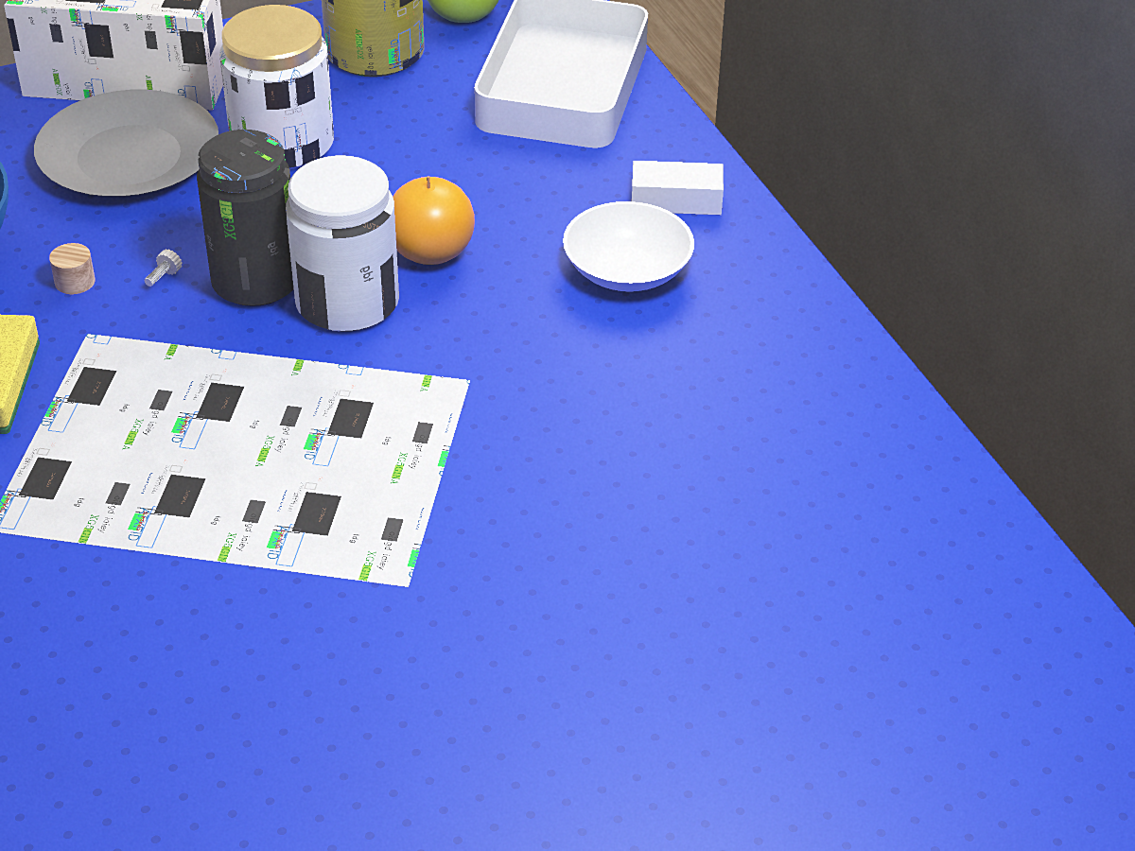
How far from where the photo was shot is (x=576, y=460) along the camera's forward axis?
144.2 centimetres

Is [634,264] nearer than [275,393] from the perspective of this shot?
No

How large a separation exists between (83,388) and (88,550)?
6.56 inches

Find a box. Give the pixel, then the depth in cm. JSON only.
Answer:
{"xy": [679, 186], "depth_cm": 163.5}

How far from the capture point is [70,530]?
4.539 feet

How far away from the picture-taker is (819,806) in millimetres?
1226

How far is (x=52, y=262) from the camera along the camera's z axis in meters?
1.555

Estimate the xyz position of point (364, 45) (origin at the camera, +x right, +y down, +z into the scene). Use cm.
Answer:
(-17.8, -33.3, 176.3)

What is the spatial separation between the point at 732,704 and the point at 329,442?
0.364 m

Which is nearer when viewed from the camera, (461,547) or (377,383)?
(461,547)

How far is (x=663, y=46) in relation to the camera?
136.98 inches

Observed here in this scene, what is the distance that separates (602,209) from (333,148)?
25.5 centimetres

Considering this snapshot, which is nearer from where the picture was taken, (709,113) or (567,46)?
(567,46)

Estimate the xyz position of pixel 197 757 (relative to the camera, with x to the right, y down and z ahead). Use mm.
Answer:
(-229, 206, 1246)

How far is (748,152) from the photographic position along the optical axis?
214.7 centimetres

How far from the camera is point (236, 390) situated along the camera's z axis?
1.490m

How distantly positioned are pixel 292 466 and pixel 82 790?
0.300 m

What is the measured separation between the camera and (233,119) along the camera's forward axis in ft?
5.471
